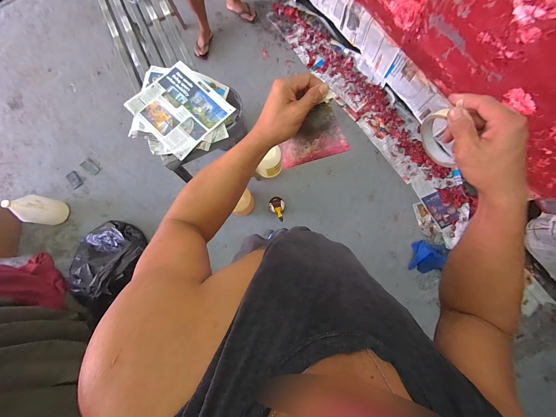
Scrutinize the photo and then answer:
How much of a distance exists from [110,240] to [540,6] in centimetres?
209.2

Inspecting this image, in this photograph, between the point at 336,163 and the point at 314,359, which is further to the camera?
the point at 336,163

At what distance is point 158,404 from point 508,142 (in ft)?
1.393

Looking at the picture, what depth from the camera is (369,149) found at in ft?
5.074

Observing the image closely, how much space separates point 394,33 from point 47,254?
7.856ft

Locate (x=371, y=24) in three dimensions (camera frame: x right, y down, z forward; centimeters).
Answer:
(53.6, -105.3, 134.0)

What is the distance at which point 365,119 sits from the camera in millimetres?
1579

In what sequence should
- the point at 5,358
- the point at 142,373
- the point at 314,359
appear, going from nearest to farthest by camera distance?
the point at 142,373 < the point at 314,359 < the point at 5,358

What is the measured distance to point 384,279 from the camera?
4.733ft

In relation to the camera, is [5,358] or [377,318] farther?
[5,358]

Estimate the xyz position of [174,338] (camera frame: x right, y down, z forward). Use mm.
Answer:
(-80, 100, 181)

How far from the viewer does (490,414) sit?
20.7cm

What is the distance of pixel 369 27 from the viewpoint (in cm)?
136.7

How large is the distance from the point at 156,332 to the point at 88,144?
6.286ft

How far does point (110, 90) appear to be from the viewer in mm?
1691

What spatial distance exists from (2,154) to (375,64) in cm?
258.0

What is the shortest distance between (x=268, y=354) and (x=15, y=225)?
2049 mm

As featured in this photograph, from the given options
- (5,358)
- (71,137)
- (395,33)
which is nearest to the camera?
(5,358)

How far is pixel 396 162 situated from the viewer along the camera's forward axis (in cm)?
152.3

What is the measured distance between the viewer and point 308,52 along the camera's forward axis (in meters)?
1.670

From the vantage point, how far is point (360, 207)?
1465mm

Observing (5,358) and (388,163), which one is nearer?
(5,358)

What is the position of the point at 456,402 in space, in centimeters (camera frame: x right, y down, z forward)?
(15.3, 16.6, 20.2)
